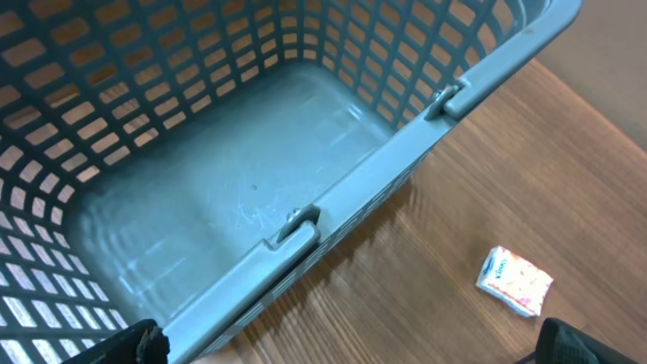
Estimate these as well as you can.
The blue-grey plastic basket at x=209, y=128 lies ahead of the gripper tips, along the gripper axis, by 37.3 cm.
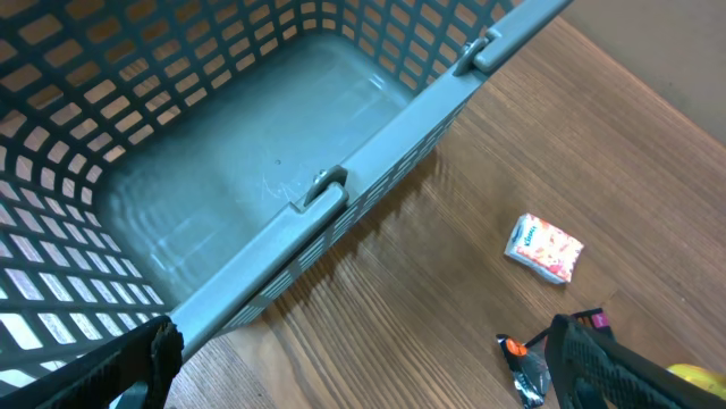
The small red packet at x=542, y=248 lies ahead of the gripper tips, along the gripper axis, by 27.1 cm.
